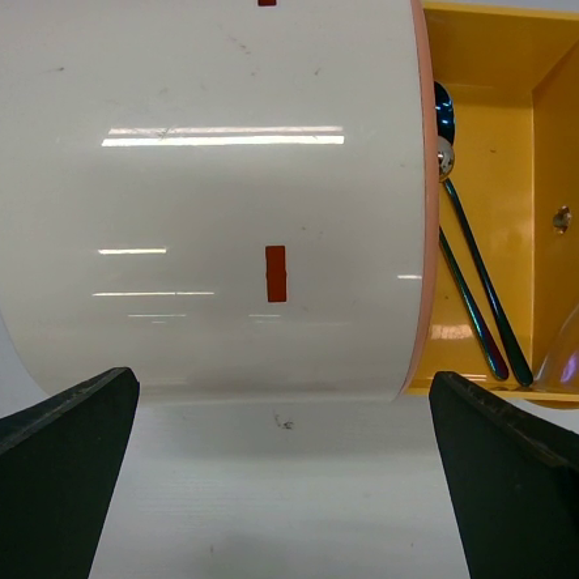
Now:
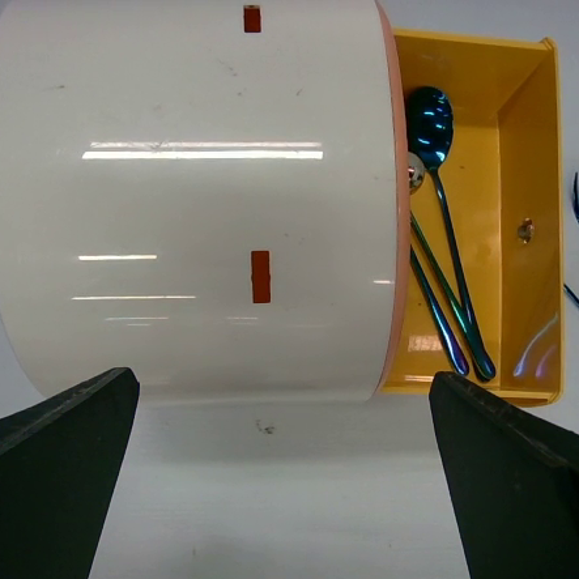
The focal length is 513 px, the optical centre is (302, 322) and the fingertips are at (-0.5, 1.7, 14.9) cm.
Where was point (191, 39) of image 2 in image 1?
[200, 14]
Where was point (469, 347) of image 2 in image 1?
[504, 344]
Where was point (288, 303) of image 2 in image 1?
[305, 302]
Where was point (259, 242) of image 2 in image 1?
[274, 236]
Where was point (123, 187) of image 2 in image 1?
[128, 177]
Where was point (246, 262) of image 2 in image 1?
[260, 257]
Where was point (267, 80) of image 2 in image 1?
[283, 58]
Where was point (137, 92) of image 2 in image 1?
[142, 73]
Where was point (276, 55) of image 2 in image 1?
[293, 31]
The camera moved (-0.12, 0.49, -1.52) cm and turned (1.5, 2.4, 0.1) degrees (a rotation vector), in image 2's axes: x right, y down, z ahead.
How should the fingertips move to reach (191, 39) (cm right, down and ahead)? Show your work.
In image 1: (200, 14)
Lens distortion: small
Corrected for the turn = (200, 14) rotated by (-1.5, -2.4, -0.1) degrees = (179, 29)
Parallax in x = 179 - 191 = -12 px
Pixels from centre = 179 - 302 = -123 px
Depth = (focal length · move right - pixels from centre · move ahead) / parallax = (513 · (-0.12) - (-123) · (-1.52)) / (-12) = (-61.56 - 186.96) / (-12) = -248.52 / (-12) = 20.7 cm
Right of the camera = (x - centre x) · depth / focal length = (191 - 302) · 20.7 / 513 = -4.5 cm
Down from the camera = (y - centre y) · depth / focal length = (39 - 322) · 20.7 / 513 = -11.4 cm
From the fingertips = (right, down, depth) - fingertips = (-4.5, -11.4, 20.7) - (-0.5, 1.7, 14.9) = (-4.0, -13.1, 5.8) cm
Between the fingers? no
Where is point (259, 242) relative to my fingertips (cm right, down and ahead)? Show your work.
In image 1: (274, 236)
Lens distortion: small
Corrected for the turn = (274, 236) rotated by (-1.5, -2.4, -0.1) degrees = (252, 250)
Parallax in y = 250 - 242 = 8 px, too small to triangulate
Estimated depth ≈ 20.5 cm
Right of the camera = (x - centre x) · depth / focal length = (259 - 302) · 20.5 / 513 = -1.7 cm
Down from the camera = (y - centre y) · depth / focal length = (242 - 322) · 20.5 / 513 = -3.2 cm
From the fingertips = (right, down, depth) - fingertips = (-1.7, -3.2, 20.5) - (-0.5, 1.7, 14.9) = (-1.2, -4.9, 5.6) cm
Between the fingers? no
